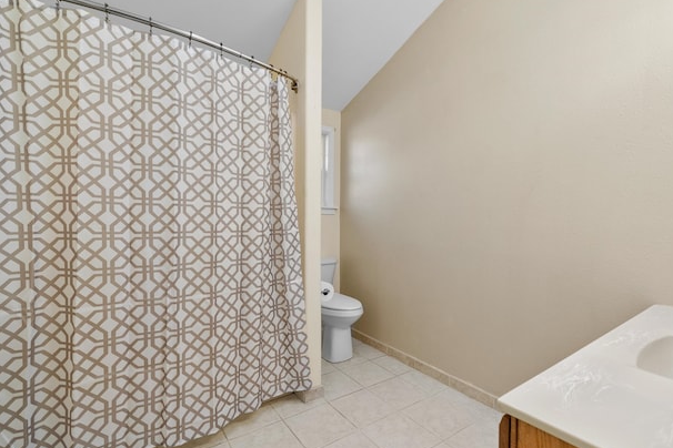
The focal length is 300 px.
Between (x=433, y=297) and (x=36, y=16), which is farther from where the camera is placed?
(x=433, y=297)

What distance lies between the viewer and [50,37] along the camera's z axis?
1084 millimetres

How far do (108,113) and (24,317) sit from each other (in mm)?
821

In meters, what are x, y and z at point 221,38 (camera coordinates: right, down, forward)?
(-0.78, -1.26, 1.98)

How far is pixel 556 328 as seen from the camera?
4.81ft

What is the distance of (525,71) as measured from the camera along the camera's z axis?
1.56m

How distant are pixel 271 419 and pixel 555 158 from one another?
78.7 inches

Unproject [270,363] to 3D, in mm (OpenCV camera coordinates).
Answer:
(-368, 773, 1643)

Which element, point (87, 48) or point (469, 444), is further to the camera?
point (469, 444)

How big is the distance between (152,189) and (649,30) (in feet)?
7.07

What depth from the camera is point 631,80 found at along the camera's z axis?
1.25m

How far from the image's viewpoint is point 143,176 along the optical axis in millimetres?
1250

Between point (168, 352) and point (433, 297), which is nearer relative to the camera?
point (168, 352)

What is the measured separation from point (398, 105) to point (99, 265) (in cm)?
207

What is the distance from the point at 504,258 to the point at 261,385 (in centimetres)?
151

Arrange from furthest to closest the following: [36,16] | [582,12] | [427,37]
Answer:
[427,37]
[582,12]
[36,16]

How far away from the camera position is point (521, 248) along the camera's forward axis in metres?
1.60

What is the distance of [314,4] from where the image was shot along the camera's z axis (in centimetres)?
171

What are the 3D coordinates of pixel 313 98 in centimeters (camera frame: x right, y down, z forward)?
(-14, -74, 173)

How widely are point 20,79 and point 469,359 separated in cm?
250

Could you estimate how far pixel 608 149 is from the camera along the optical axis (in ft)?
4.28

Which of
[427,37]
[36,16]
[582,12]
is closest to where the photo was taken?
[36,16]

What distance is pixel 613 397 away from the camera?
577 mm
